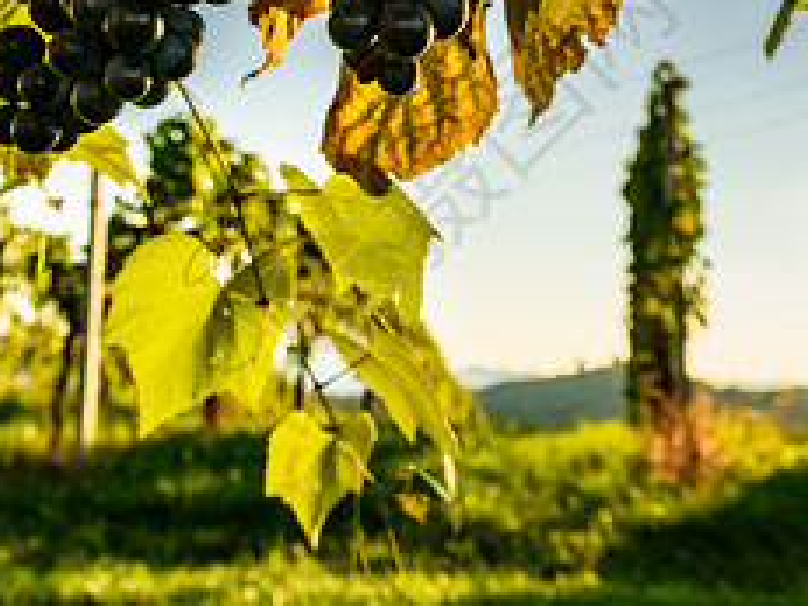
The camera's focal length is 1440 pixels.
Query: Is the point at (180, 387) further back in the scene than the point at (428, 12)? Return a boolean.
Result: true
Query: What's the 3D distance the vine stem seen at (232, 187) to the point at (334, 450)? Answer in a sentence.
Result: The 3D distance between the vine stem seen at (232, 187) and the point at (334, 450) comes to 6.3 inches.
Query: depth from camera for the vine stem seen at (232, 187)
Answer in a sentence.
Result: The camera depth at the vine stem seen at (232, 187) is 30.7 inches.
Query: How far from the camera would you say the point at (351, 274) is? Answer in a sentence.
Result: In camera coordinates, the point at (351, 274) has a depth of 30.7 inches.
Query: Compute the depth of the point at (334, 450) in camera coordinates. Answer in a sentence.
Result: The point at (334, 450) lies at roughly 31.9 inches from the camera.
